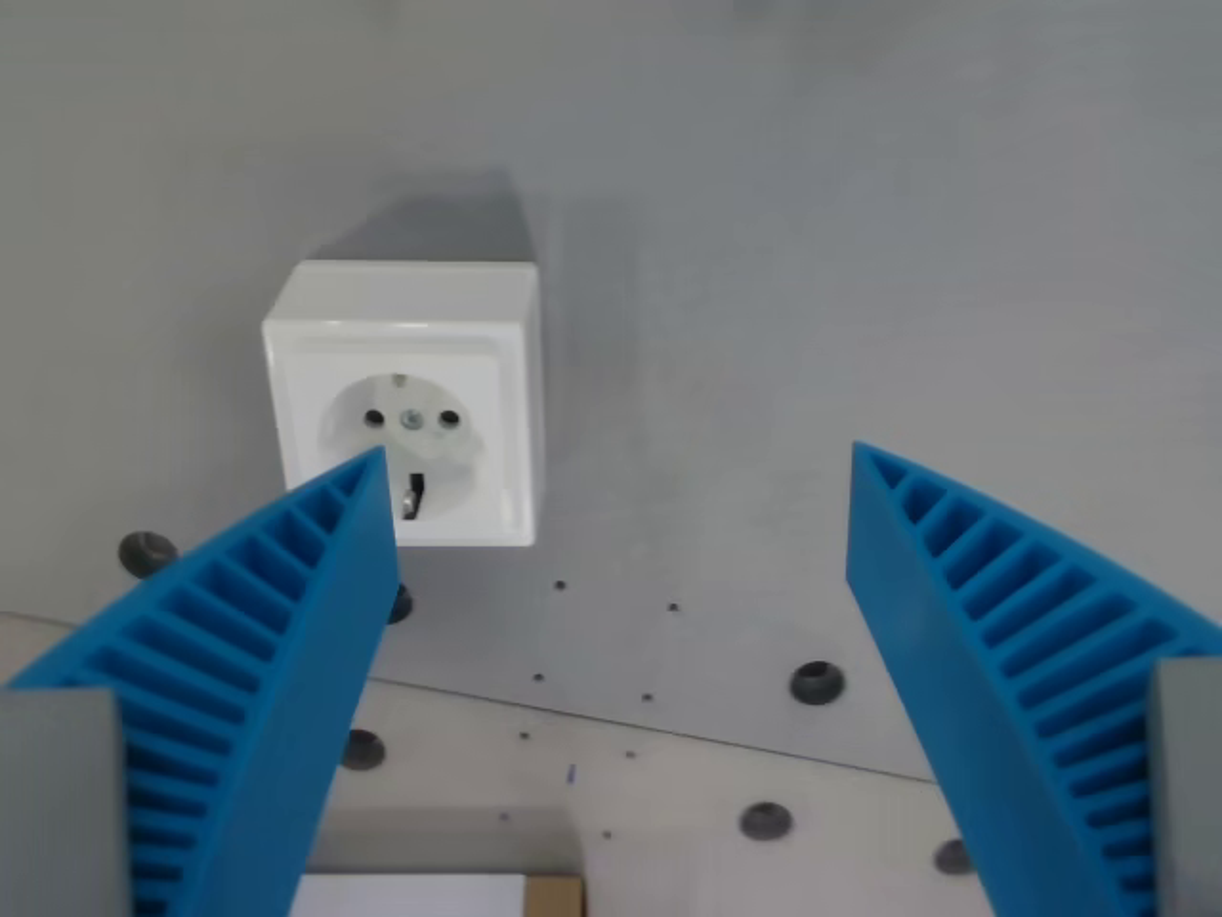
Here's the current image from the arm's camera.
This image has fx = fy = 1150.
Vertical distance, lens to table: 0.30 m
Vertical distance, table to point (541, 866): 0.00 m
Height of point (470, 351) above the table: 0.05 m
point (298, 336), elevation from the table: 0.05 m
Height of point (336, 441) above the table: 0.04 m
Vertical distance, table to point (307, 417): 0.05 m
